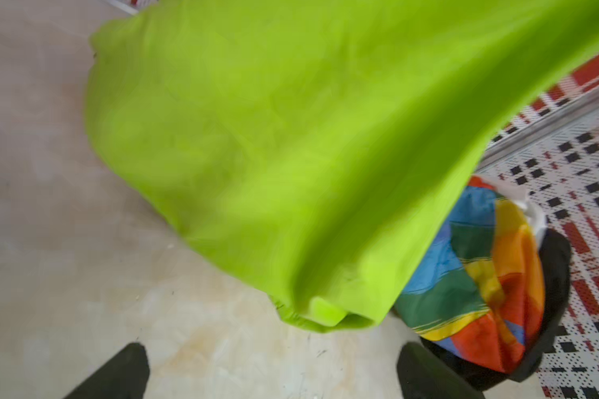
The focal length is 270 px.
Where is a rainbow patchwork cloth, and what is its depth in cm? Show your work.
Location: (471, 300)
Endpoints: (448, 349), (526, 220)
Size in pixels = sqrt((526 - 448)^2 + (349 - 220)^2) = 151 px
Physical size ≈ 19.2 cm
Depth = focal length * physical size / size in pixels = 270 * 19.2 / 151 = 34.3 cm
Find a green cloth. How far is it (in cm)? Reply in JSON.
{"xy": [300, 102], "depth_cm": 12.5}
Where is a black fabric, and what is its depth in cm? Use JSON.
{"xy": [481, 377], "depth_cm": 35.3}
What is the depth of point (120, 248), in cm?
26.4
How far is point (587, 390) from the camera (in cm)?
54.2
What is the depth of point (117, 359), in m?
0.085
